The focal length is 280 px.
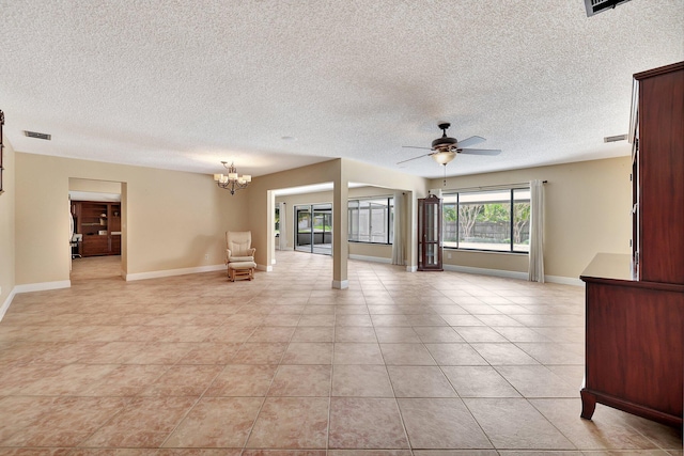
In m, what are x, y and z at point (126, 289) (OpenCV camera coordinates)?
(-4.19, 1.21, 5.36)

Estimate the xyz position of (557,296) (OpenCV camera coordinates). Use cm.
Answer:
(389, 124, 497)

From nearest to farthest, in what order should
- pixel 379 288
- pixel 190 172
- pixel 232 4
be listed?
pixel 232 4 → pixel 379 288 → pixel 190 172

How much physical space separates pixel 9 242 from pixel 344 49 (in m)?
6.04

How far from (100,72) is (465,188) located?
24.2 feet

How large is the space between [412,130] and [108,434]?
4145 millimetres

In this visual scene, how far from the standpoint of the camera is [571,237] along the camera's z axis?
5.89 m

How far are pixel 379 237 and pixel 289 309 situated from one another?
219 inches

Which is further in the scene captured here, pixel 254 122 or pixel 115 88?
pixel 254 122

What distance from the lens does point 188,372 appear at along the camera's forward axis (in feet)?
7.89

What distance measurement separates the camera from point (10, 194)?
4508 mm

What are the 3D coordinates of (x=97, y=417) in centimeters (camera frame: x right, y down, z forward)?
(-163, 126, 184)

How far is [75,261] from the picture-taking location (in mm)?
9102

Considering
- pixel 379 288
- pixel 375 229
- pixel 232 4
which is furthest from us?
pixel 375 229

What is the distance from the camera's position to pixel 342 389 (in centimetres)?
216

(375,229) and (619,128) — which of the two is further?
(375,229)

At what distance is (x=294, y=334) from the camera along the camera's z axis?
10.5 ft

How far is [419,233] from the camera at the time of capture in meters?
7.73

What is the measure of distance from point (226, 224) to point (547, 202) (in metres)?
8.07

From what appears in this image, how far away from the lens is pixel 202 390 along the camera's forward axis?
214 centimetres

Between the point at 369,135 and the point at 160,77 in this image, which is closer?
the point at 160,77

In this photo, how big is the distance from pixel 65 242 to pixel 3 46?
4920 millimetres

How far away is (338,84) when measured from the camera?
2559 mm
